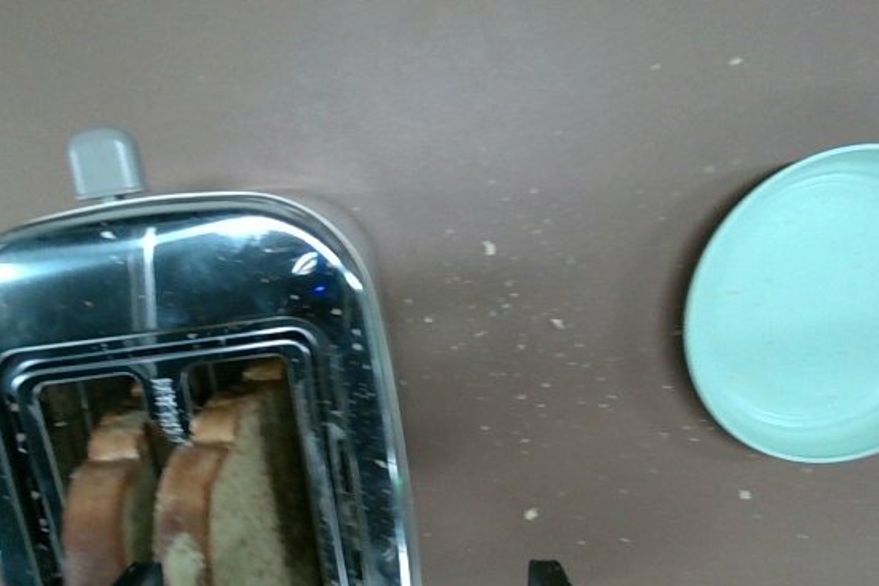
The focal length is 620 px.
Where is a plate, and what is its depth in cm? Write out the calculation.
Position in the image: (787, 326)
Opposite edges: (788, 168), (788, 459)
Size in pixels = 459 - 168 = 291 px
Real size ≈ 18.5 cm
Depth = focal length * real size / size in pixels = 620 * 18.5 / 291 = 39.4 cm
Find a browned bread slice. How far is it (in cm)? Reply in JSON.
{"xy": [233, 529], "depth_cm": 20.3}
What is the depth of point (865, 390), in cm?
40.5
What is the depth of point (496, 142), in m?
0.369
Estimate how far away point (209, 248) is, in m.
0.197
